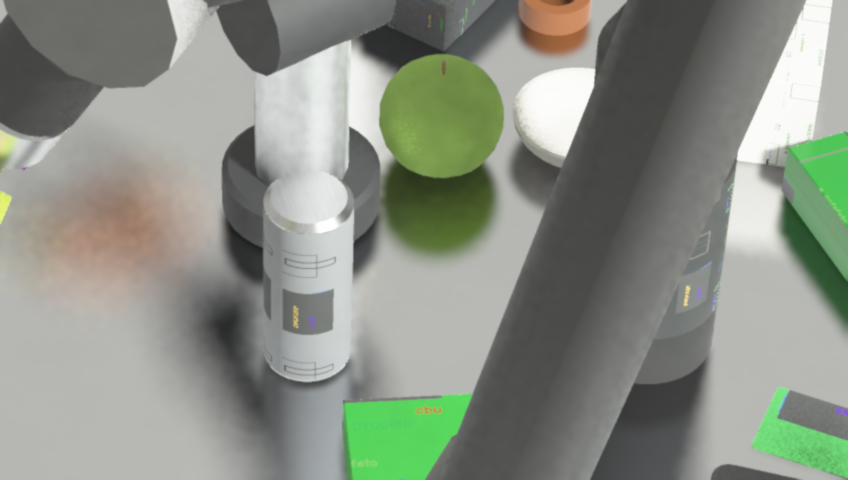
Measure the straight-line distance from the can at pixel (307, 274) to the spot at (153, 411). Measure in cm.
13
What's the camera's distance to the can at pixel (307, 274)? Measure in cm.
193
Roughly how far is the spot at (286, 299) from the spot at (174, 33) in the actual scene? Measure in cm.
50
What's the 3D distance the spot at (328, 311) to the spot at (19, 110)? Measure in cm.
40
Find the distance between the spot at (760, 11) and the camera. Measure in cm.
137
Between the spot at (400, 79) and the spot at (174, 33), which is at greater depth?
spot at (400, 79)
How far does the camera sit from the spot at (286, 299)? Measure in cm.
195
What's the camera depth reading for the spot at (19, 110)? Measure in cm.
160
